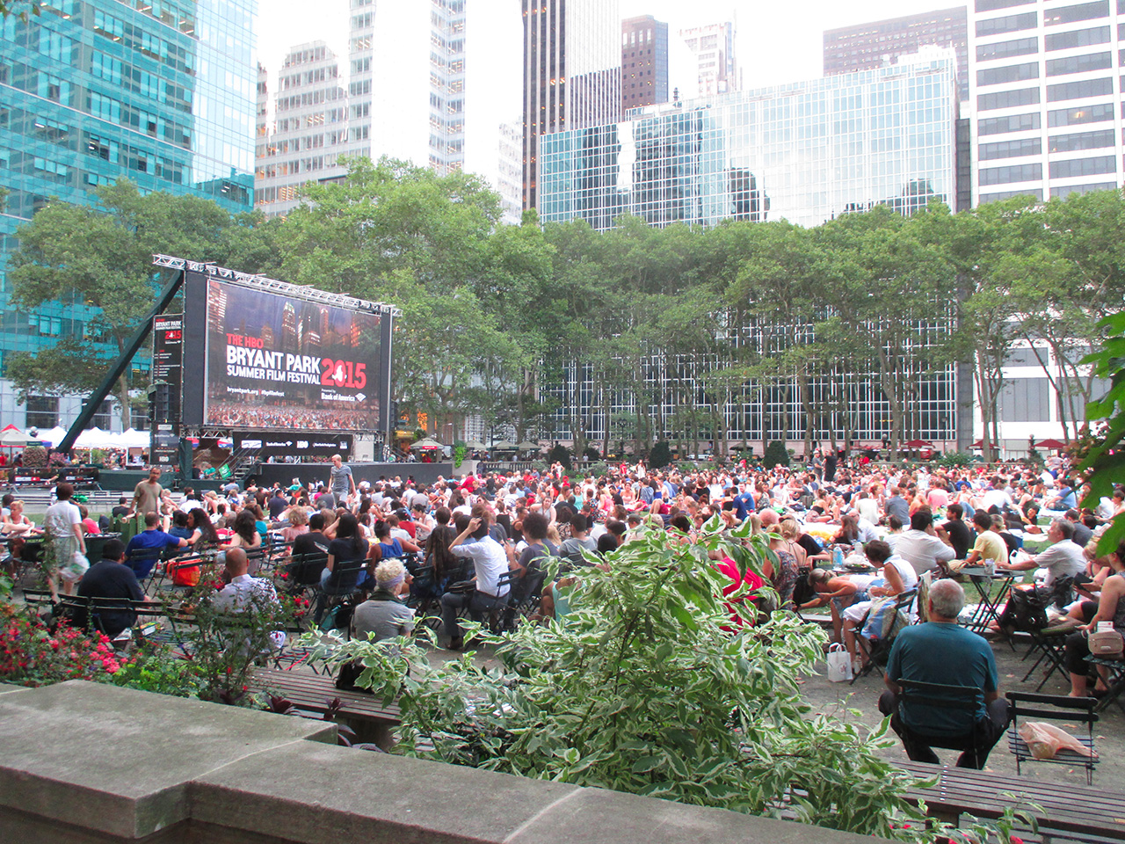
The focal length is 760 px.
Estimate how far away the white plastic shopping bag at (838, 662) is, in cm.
677.0
